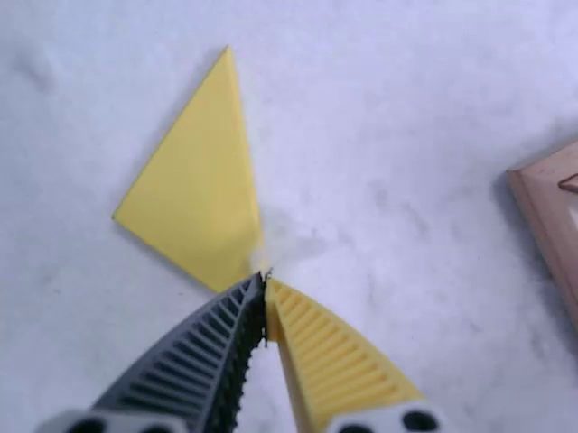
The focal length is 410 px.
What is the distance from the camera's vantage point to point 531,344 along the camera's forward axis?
0.497ft

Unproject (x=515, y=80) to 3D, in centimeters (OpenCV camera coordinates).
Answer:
(7.7, -4.7, 13.9)

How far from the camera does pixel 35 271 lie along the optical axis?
147 millimetres

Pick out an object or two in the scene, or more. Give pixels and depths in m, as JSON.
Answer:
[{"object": "yellow triangle", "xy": [194, 185], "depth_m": 0.137}, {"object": "tray", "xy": [546, 212], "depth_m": 0.138}]

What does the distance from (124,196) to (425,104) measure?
11.0cm

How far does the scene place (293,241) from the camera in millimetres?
146

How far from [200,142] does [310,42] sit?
5.0 centimetres

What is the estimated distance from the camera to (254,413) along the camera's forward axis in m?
0.15

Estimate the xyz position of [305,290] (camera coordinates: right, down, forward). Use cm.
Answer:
(0.6, 2.6, 14.8)

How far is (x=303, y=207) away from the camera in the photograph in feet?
0.47

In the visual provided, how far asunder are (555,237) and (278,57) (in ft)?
0.37

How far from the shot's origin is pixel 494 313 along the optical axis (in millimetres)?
150

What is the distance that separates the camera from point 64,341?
0.15 metres

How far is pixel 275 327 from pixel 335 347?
2.3 cm

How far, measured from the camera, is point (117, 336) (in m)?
0.15
